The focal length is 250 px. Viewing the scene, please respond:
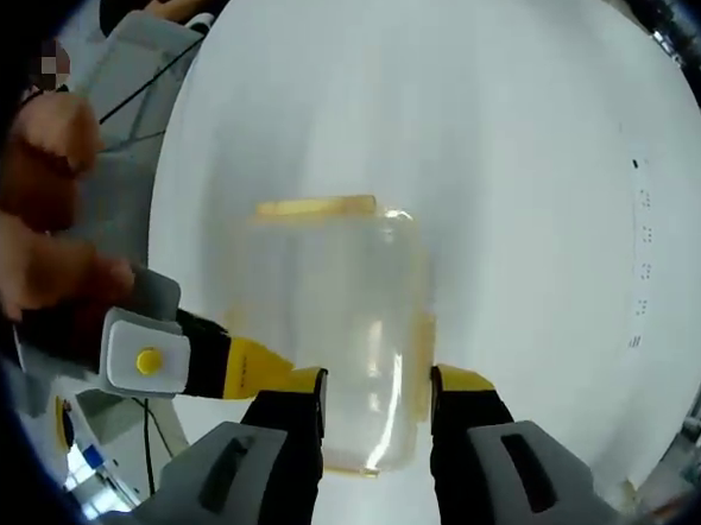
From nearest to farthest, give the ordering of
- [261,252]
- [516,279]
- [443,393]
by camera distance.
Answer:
[443,393] < [516,279] < [261,252]

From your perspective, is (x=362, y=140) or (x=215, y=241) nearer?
(x=362, y=140)

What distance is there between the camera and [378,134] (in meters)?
0.179

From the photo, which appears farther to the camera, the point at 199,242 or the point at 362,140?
the point at 199,242

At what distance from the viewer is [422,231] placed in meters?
0.177

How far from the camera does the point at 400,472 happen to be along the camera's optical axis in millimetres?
185

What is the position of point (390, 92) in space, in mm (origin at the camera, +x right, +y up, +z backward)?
(30, 143, -174)

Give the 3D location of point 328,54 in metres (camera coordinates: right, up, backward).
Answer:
(-0.027, 0.203, -0.183)

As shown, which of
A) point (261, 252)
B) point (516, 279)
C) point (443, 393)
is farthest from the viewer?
point (261, 252)

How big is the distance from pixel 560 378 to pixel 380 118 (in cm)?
28.8

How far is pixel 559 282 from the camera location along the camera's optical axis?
156 mm

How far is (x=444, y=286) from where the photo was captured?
6.94 inches

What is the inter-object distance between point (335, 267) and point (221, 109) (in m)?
0.212

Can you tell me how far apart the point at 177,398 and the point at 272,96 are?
38.3 centimetres

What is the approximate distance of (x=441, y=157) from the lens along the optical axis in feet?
0.560

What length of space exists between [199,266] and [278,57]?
0.762 ft

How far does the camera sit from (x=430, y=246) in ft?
0.580

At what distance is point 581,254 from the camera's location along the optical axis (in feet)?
0.489

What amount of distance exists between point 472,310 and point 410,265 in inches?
2.36

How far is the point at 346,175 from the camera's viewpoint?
0.610 ft

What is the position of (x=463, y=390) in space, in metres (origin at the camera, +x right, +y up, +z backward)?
(0.042, -0.049, -0.080)

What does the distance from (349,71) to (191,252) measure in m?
0.230

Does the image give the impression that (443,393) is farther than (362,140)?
No
